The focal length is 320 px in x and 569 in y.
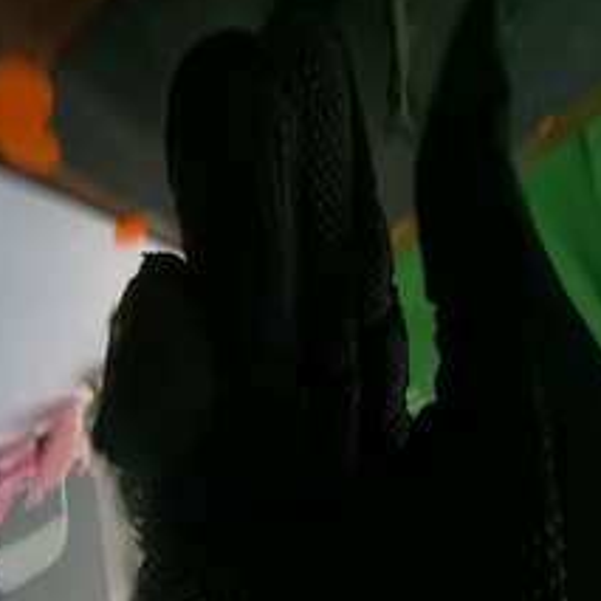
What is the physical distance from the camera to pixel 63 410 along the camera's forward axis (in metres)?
0.246

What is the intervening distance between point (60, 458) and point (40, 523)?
2.728 m

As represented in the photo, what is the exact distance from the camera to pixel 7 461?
0.266 metres

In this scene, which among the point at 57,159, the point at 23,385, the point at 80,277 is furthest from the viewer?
the point at 23,385

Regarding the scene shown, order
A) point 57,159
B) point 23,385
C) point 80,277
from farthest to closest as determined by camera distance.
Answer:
1. point 23,385
2. point 80,277
3. point 57,159

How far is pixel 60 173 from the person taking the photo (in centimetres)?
10.5

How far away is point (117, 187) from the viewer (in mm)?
117

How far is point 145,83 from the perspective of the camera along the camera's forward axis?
0.304 feet

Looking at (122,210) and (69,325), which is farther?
(69,325)

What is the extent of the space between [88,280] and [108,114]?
3.05 inches

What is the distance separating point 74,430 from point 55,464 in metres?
0.017

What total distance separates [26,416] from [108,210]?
0.174 m

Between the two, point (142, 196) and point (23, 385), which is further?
point (23, 385)

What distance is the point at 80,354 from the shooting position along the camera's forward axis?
19.8 centimetres

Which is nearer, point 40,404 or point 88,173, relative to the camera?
point 88,173

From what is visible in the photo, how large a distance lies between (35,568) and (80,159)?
9.737 feet

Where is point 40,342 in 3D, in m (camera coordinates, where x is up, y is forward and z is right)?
(-0.013, 0.173, -0.142)

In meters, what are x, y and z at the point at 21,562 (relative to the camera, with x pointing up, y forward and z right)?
(-1.007, 2.166, -1.905)

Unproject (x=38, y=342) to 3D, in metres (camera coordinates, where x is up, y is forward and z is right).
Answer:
(-0.013, 0.172, -0.143)

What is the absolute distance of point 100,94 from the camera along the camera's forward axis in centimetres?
9.0

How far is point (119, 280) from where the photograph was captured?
162 mm

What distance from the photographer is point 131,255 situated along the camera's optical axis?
0.150 m
